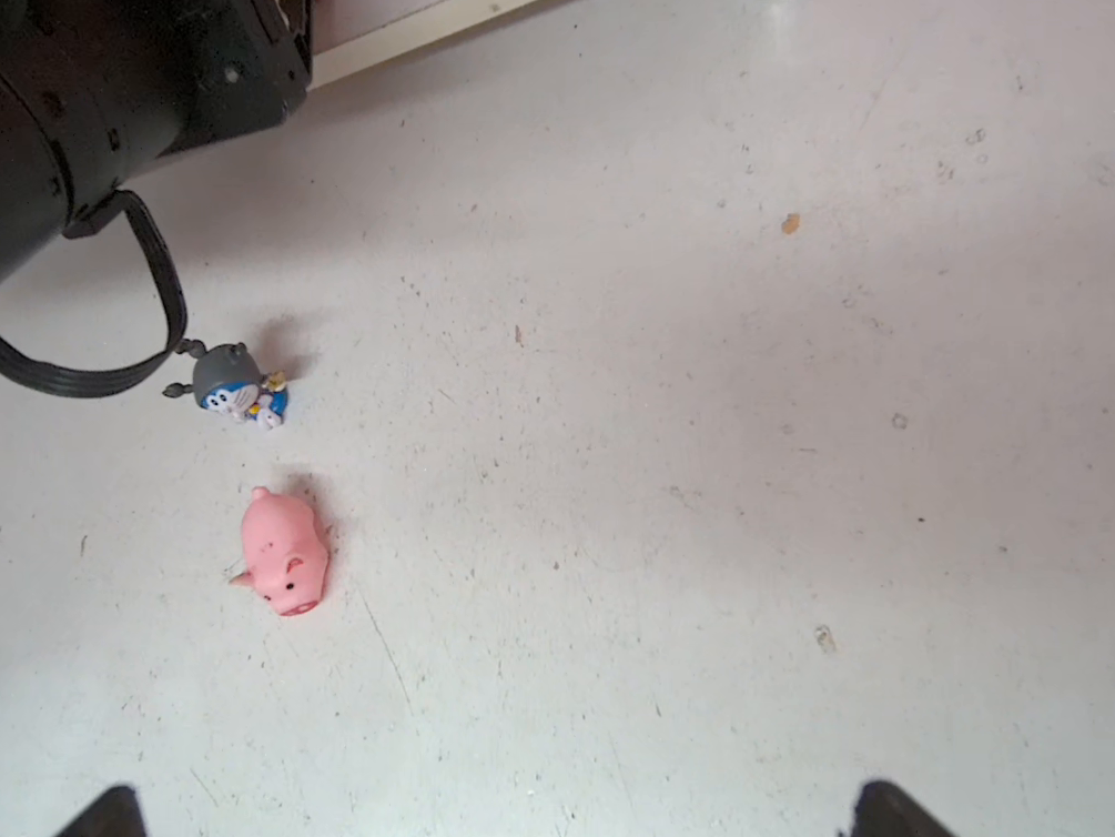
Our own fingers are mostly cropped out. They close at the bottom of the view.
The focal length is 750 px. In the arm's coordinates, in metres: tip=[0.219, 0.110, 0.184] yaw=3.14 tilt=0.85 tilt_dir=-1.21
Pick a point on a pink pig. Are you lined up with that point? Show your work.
Pink pig: pixel (281, 538)
Spot straight below the gripper: (692, 726)
Gap right in the picture ≈ -0.157 m
Gap up in the picture ≈ 0.063 m
Picture right, in the arm's axes = (cos(yaw), sin(yaw)) = (cos(3.14), sin(3.14)) = (-1.000, 0.002)
Picture up, in the arm's axes = (-sin(yaw), cos(yaw)) = (-0.002, -1.000)
Move = gap right × picture right + gap up × picture up = -0.157 × (-1.000, 0.002) + 0.063 × (-0.002, -1.000) = (0.157, -0.063) m
Target = tip + move = (0.219, 0.110) + (0.157, -0.063) = (0.376, 0.047) m
Distance to move = √(0.157² + (-0.063)²) = 0.169 m
Lined up (within 0.02 m)? 0.169 ≥ 0.02, so no
